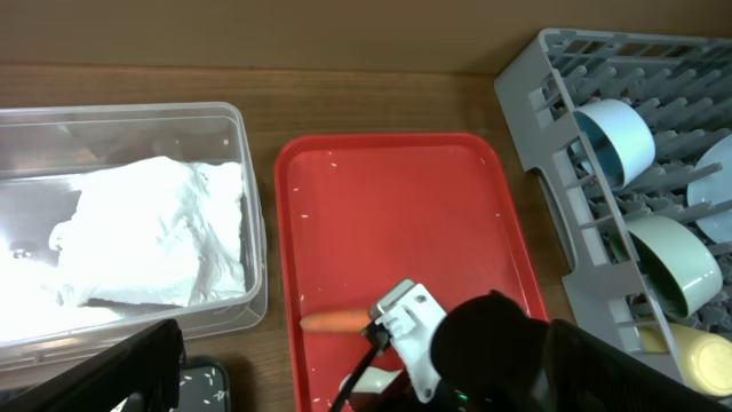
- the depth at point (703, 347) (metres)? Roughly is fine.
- 0.36 m
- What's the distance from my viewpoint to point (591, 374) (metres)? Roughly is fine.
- 0.08 m
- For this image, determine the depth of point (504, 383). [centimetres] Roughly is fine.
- 17 cm
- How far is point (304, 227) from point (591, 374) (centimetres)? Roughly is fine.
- 37 cm
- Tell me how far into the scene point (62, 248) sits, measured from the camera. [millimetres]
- 333 mm
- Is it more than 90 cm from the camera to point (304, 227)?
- No
